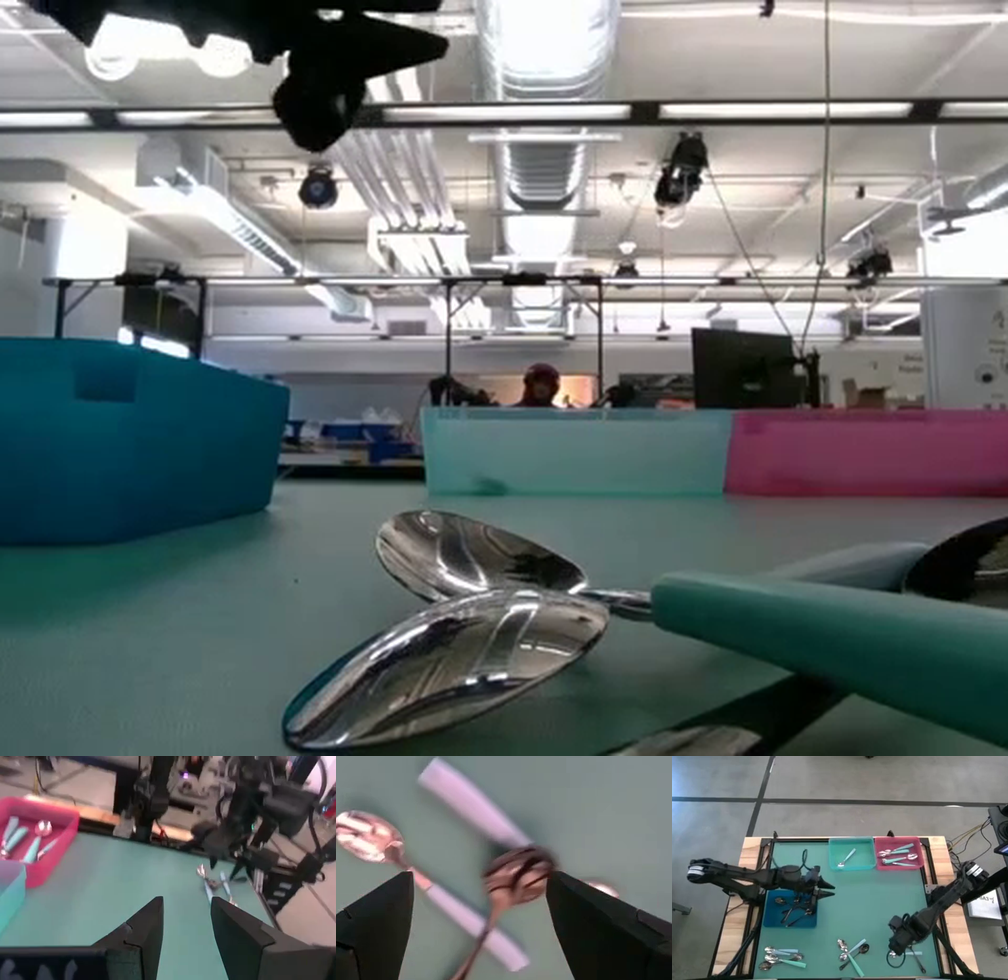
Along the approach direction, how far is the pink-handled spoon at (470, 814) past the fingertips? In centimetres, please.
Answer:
7.1 centimeters
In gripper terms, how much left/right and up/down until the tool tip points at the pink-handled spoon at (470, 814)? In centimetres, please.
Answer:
0.5 centimeters left, 0.8 centimeters up
